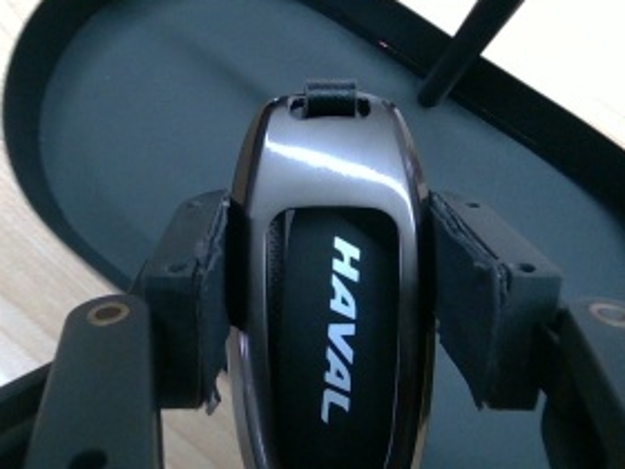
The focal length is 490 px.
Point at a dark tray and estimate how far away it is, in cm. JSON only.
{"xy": [188, 27], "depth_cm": 22.6}
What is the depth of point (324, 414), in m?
0.09
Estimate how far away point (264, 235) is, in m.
0.09
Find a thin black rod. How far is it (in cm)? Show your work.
Location: (487, 25)
Endpoints: (476, 0), (504, 23)
Size in pixels = sqrt((504 - 476)^2 + (23 - 0)^2) = 36 px
Real size ≈ 1.2 cm
Depth = focal length * real size / size in pixels = 490 * 1.2 / 36 = 16.3 cm
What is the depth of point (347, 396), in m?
0.09
